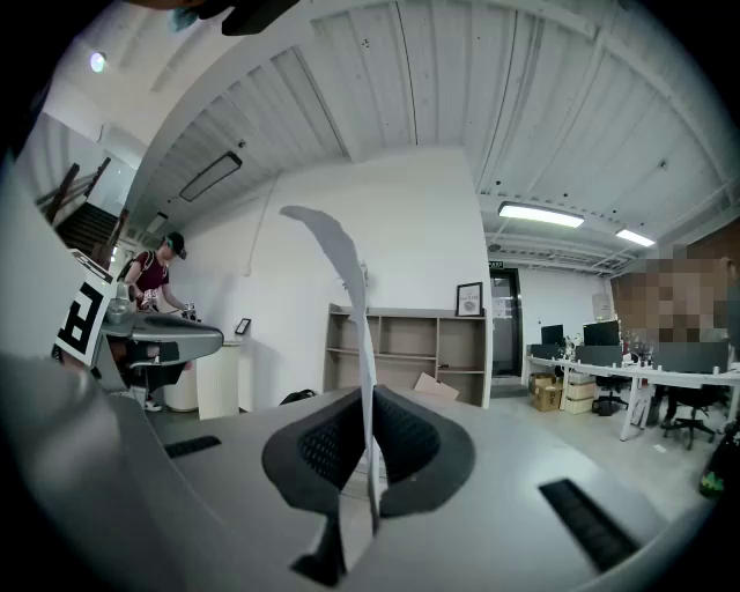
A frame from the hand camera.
> depth from camera for the cardboard box near [441, 387]
I need it in feet.
2.6ft
> which one closer to camera, pixel [312, 178] or pixel [327, 360]?
pixel [327, 360]
> I want to know how far pixel [349, 328] is from the camera. I need it in feet.
3.9ft
> Say how far the cardboard box near [441, 387] is from pixel [312, 178]. I need it in feet.
7.1ft
> Depth of pixel [510, 376] from the viewer, in feet?
9.9ft
